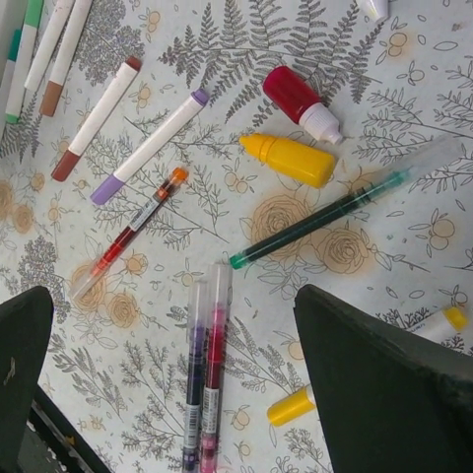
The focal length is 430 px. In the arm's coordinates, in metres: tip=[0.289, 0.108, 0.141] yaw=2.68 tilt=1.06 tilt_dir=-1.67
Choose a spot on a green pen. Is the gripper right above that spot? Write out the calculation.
Green pen: pixel (419, 163)
Spot straight below the gripper: (296, 284)
Error right in the image: about 0.070 m
Error up in the image: about 0.065 m
Image right, in the arm's axes = (cos(yaw), sin(yaw)) = (cos(2.68), sin(2.68)) = (-0.895, 0.445)
Image up, in the arm's axes = (-sin(yaw), cos(yaw)) = (-0.445, -0.895)
Move = error right * image right + error up * image up = 0.070 * (-0.895, 0.445) + 0.065 * (-0.445, -0.895) = (-0.092, -0.027) m
Target = tip + move = (0.289, 0.108) + (-0.092, -0.027) = (0.197, 0.081) m
Distance to move = sqrt((-0.092)^2 + (-0.027)^2) = 0.096 m
Lined up (within 0.02 m)? 0.096 >= 0.02, so no
